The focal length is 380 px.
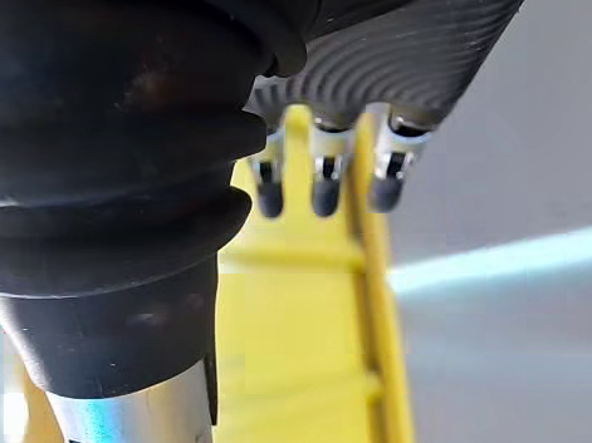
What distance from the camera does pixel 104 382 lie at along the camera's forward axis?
68 mm

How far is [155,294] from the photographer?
2.60 inches

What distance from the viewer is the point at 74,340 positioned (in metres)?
0.065

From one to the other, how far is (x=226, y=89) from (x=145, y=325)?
0.043m

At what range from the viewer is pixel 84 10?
0.145 ft

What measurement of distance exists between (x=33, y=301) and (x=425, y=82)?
9.7 centimetres

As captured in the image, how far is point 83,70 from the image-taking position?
4.7 cm

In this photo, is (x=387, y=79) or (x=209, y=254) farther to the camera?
(x=387, y=79)

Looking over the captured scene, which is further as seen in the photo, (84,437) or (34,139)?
(84,437)

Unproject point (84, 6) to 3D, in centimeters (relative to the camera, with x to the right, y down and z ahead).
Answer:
(-2.4, -2.4, 4.4)

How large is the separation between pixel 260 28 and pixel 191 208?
0.097 ft

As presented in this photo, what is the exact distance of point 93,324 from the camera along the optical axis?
64 millimetres

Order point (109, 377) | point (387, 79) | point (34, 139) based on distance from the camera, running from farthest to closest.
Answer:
1. point (387, 79)
2. point (109, 377)
3. point (34, 139)

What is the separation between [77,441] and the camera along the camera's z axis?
7.2cm

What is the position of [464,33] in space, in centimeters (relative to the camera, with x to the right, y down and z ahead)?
(3.4, -3.7, 8.3)

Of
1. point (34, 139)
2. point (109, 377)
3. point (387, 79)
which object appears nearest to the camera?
point (34, 139)

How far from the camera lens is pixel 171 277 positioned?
0.221 feet

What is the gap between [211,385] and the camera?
8.4cm

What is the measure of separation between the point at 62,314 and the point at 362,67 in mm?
79

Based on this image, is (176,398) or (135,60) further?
(176,398)

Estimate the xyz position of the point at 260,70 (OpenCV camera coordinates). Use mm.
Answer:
(-6, -26, 69)
